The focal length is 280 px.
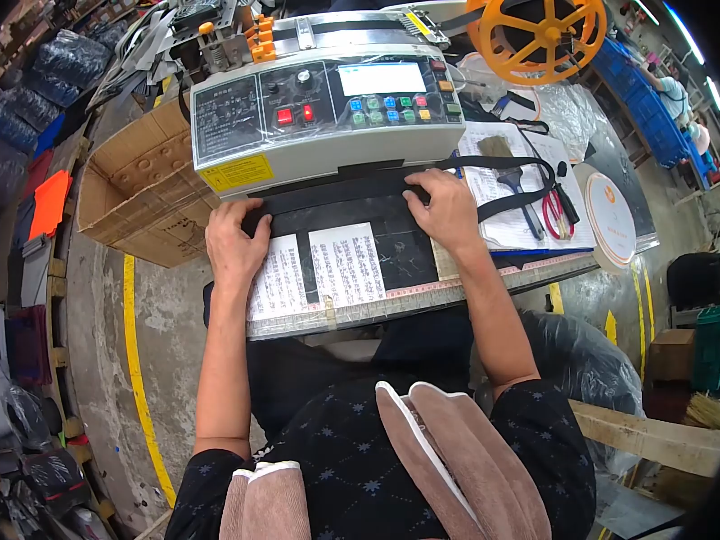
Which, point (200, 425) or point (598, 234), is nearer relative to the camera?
point (200, 425)

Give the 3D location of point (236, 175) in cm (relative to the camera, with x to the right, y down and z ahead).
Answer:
(-18.0, -14.1, 36.3)

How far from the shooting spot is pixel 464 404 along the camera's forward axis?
29.9 centimetres

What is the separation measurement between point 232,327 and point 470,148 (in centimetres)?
52.3

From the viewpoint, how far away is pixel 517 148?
46.4 cm

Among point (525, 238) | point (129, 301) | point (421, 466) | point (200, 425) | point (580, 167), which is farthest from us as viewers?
point (129, 301)

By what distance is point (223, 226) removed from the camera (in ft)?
1.165

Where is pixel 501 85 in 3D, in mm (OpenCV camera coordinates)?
(349, -442, 491)

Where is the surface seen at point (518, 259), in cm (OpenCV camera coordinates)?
(29.1, -2.0, 44.5)

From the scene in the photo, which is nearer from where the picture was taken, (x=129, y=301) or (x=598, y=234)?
(x=598, y=234)

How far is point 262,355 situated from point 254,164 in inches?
16.65

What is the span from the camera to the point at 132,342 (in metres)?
1.009

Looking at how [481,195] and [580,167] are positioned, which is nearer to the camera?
[481,195]

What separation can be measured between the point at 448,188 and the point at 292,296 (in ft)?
0.927

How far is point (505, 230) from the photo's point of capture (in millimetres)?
440

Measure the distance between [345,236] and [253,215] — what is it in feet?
0.492

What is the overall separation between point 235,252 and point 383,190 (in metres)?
0.257

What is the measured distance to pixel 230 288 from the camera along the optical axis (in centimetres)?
35.6

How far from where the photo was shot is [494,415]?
0.343m

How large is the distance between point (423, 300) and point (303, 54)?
1.384ft

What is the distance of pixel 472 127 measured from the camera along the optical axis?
48.8 cm

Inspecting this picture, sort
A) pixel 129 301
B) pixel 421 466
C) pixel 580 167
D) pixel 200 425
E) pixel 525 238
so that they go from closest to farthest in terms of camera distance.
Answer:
1. pixel 421 466
2. pixel 200 425
3. pixel 525 238
4. pixel 580 167
5. pixel 129 301

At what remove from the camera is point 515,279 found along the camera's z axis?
0.438 meters
